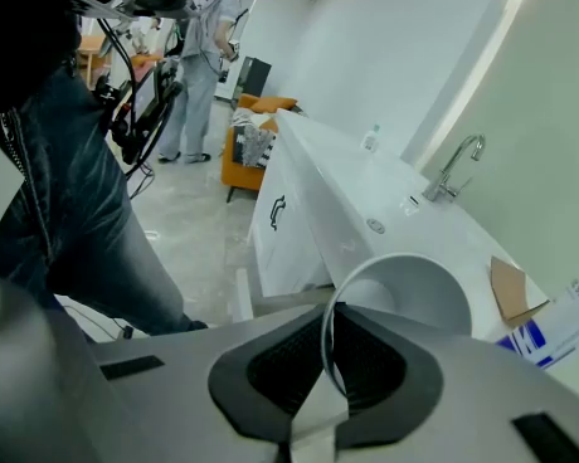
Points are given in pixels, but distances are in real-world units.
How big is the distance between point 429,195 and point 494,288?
14.03 inches

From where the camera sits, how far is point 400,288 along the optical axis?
11.5cm

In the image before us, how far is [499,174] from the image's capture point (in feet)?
1.311

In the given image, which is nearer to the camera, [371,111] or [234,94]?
[371,111]

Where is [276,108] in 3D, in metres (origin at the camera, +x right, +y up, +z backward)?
(-0.200, 1.347, -1.858)

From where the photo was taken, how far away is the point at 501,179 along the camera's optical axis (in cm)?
39.3

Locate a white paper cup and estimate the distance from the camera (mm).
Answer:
(415, 291), 108 mm

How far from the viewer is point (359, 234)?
8.64 inches

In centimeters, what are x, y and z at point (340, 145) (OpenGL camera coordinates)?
(19.1, 33.9, -66.7)

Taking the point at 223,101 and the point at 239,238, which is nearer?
the point at 239,238

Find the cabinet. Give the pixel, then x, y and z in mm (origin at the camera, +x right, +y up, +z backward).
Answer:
(290,228), at (1, 9, -550)

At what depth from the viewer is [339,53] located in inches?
46.63

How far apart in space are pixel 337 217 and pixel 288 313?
19.1cm

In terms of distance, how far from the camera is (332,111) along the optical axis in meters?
1.228

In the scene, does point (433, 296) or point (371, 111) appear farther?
point (371, 111)

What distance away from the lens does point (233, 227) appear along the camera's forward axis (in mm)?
1248

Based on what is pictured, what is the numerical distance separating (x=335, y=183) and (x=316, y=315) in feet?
0.822

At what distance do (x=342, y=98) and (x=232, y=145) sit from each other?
84.3cm

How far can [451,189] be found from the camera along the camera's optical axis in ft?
1.440
